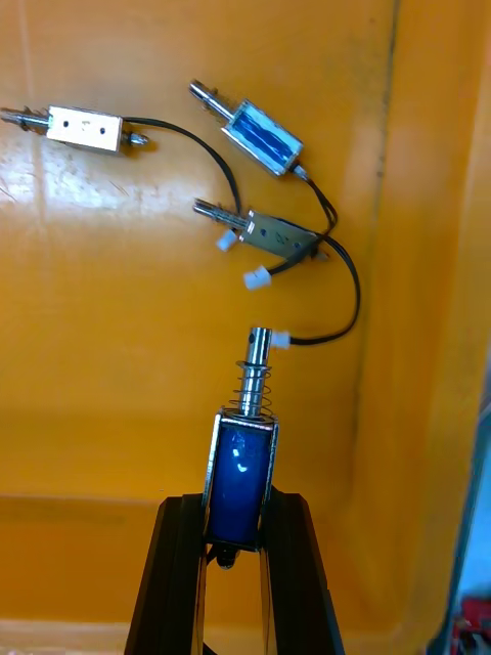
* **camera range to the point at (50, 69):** 0.17 m
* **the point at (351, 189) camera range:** 0.18 m
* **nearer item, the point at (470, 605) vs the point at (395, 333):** the point at (395, 333)
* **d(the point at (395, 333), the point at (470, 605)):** 0.18 m
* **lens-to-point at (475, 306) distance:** 0.12 m
